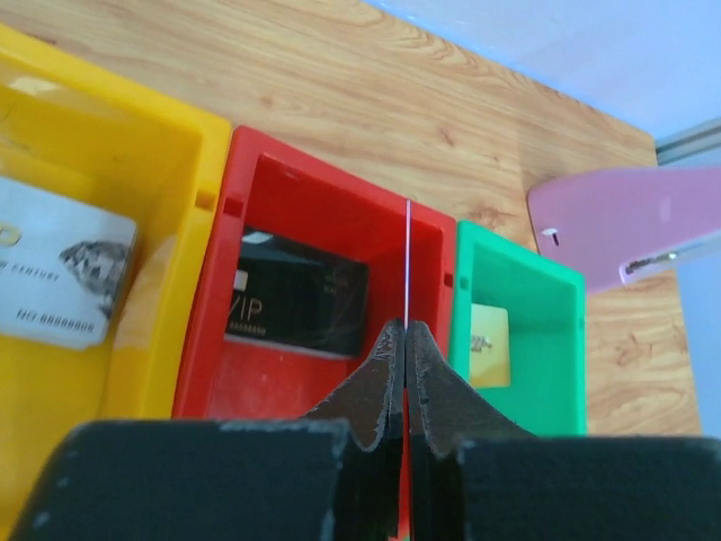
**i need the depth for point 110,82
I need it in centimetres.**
17.3 cm

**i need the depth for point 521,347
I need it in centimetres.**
33.1 cm

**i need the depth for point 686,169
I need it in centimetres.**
33.3 cm

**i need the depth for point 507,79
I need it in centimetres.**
44.3 cm

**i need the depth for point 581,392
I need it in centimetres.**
29.3 cm

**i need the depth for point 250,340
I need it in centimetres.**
24.4 cm

